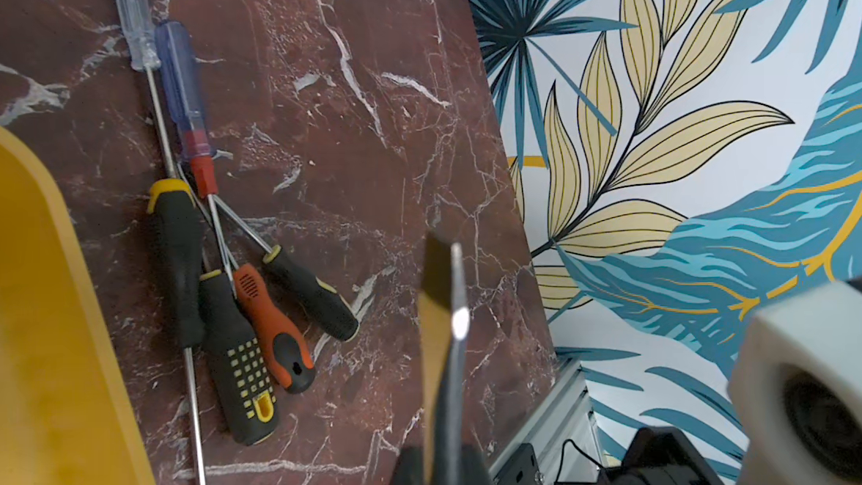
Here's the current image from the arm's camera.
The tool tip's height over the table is 22 cm.
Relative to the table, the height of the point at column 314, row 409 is 0 cm.
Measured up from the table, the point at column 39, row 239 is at 5 cm.
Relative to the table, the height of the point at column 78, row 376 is 5 cm.
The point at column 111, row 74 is 0 cm above the table.
